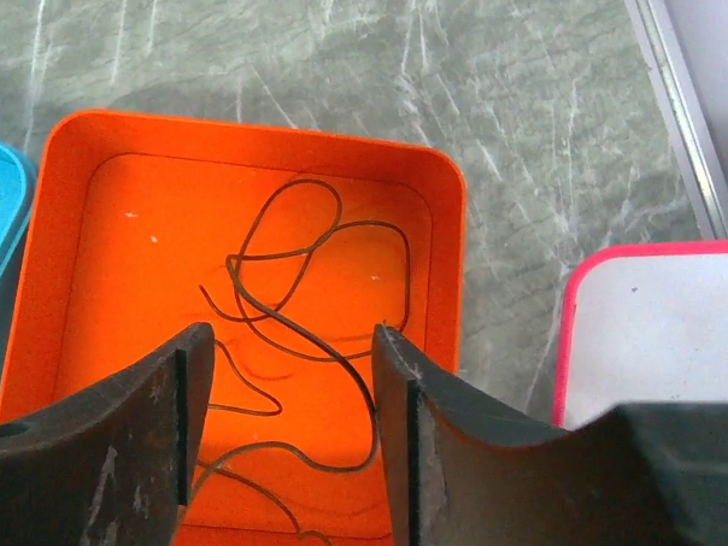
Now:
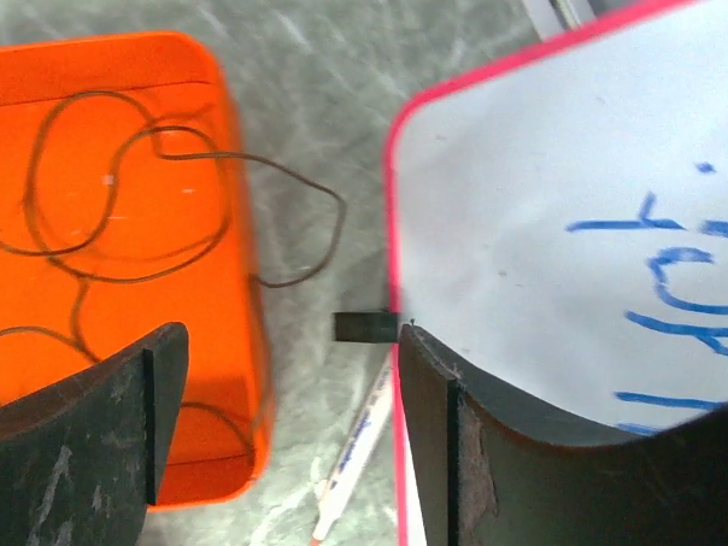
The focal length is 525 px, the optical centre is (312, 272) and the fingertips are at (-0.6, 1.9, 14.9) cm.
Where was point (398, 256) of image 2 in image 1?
[566, 381]
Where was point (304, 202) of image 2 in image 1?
[474, 311]
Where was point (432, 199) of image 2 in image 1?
[615, 340]
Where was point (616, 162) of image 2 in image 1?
out of view
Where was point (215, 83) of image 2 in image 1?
[444, 198]
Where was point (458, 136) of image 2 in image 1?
[654, 293]
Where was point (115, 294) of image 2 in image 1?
[296, 367]
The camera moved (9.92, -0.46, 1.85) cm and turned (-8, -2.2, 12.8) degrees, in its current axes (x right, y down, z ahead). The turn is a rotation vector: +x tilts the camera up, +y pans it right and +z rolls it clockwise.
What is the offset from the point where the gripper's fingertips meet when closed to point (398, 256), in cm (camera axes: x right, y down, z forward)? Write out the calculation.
Match in image 1: (566, 381)
Lens distortion: small
Corrected for the turn = (566, 381) rotated by (8, 2.2, -12.8) degrees = (598, 247)
Shift in x = 598 - 398 = 200 px
Pixels from centre = 598 - 312 = 286 px
Depth = (focal length * move right - pixels from centre * move ahead) / shift = (525 * 9.92 - 286 * 1.85) / 200 = (5208 - 529.1) / 200 = 4678.9 / 200 = 23.4 cm
Right of the camera = (x - centre x) * depth / focal length = (398 - 312) * 23.4 / 525 = 3.8 cm
Down from the camera = (y - centre y) * depth / focal length = (256 - 272) * 23.4 / 525 = -0.7 cm
Offset = (right, down, depth) - fingertips = (3.8, -0.7, 23.4) - (-0.6, 1.9, 14.9) = (4.4, -2.6, 8.5) cm
Would closing now pinch that exact spot? no
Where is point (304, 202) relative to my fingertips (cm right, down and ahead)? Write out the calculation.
Match in image 1: (474, 311)
Lens distortion: small
Corrected for the turn = (474, 311) rotated by (8, 2.2, -12.8) degrees = (493, 198)
Shift in x = 493 - 304 = 189 px
Pixels from centre = 493 - 312 = 181 px
Depth = (focal length * move right - pixels from centre * move ahead) / shift = (525 * 9.92 - 181 * 1.85) / 189 = (5208 - 334.85) / 189 = 4873.15 / 189 = 25.8 cm
Right of the camera = (x - centre x) * depth / focal length = (304 - 312) * 25.8 / 525 = -0.4 cm
Down from the camera = (y - centre y) * depth / focal length = (202 - 272) * 25.8 / 525 = -3.4 cm
Offset = (right, down, depth) - fingertips = (-0.4, -3.4, 25.8) - (-0.6, 1.9, 14.9) = (0.2, -5.3, 10.9) cm
Would closing now pinch that exact spot? no
